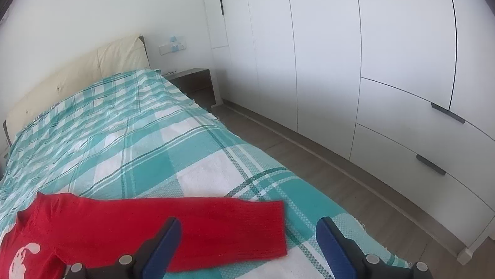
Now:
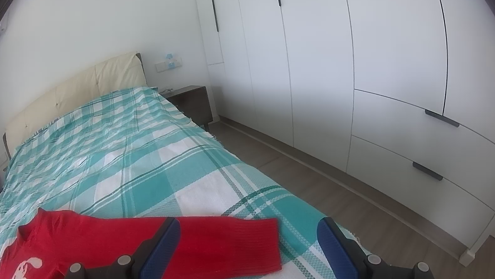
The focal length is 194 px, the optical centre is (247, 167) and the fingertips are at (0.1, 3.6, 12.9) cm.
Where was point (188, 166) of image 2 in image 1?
[192, 145]
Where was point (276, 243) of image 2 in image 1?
[281, 227]
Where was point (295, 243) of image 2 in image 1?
[302, 227]
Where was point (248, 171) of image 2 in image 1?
[253, 151]
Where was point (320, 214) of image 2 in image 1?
[327, 198]
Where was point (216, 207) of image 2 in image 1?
[220, 188]
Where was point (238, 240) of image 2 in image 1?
[242, 223]
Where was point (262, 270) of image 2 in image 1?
[267, 256]
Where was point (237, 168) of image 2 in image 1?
[242, 149]
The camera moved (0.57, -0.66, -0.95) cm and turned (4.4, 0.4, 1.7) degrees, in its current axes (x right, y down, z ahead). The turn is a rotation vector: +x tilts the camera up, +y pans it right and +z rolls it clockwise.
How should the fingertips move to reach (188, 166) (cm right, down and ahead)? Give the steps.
In image 1: (192, 145)
Lens distortion: small
With the camera's turn undone = (192, 145) rotated by (-4.4, -0.4, -1.7) degrees = (190, 162)
Parallax in y = 162 - 166 = -4 px, too small to triangulate
Estimated depth ≈ 32.7 cm
Right of the camera ≈ -10.2 cm
Down from the camera ≈ -0.2 cm
From the fingertips = (right, down, depth) - fingertips = (-10.2, -0.2, 32.7) - (0.1, 3.6, 12.9) = (-10.3, -3.8, 19.8) cm
Between the fingers? no
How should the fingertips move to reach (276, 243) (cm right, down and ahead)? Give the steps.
In image 1: (281, 227)
Lens distortion: small
With the camera's turn undone = (281, 227) rotated by (-4.4, -0.4, -1.7) degrees = (283, 243)
Parallax in x = 283 - 276 = 7 px, too small to triangulate
Estimated depth ≈ 19.9 cm
Right of the camera ≈ 3.1 cm
Down from the camera ≈ 8.3 cm
From the fingertips = (right, down, depth) - fingertips = (3.1, 8.3, 19.9) - (0.1, 3.6, 12.9) = (3.0, 4.7, 7.0) cm
Between the fingers? no
